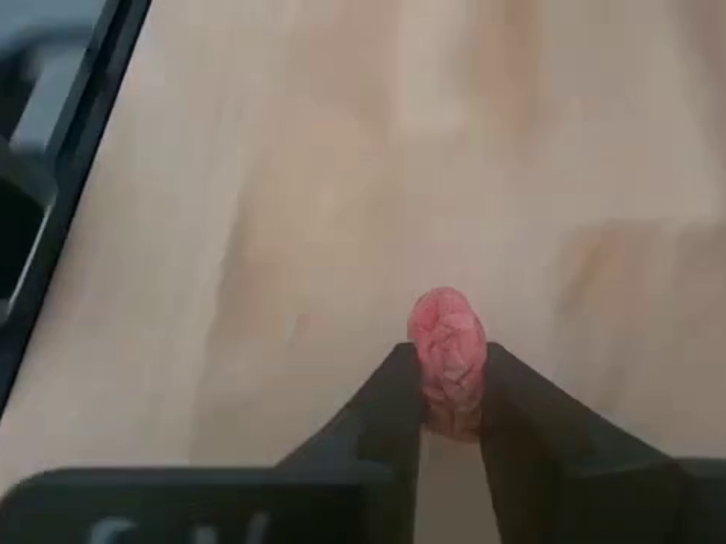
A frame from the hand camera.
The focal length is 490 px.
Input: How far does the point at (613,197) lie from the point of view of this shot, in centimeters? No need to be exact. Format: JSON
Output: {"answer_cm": 13}
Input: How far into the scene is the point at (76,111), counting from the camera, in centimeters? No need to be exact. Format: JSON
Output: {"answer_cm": 19}
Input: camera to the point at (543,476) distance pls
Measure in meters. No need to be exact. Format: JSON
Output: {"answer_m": 0.06}
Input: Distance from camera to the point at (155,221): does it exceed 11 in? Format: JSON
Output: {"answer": false}
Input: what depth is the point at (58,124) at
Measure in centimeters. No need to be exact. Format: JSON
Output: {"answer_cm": 18}
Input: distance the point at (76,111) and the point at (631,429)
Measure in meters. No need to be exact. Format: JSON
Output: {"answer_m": 0.21}
